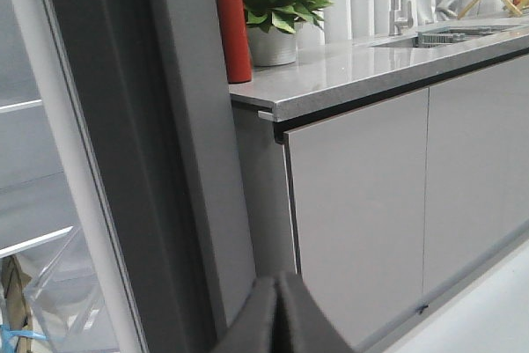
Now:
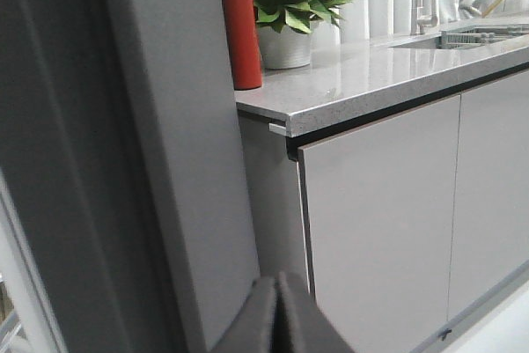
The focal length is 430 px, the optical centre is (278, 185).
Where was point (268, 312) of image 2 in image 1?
on the gripper
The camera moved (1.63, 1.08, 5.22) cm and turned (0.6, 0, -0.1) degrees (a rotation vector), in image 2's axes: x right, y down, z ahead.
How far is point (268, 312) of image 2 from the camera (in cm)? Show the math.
In image 1: it moves with the camera, so can't triangulate
Estimated depth ≈ 9.2 cm
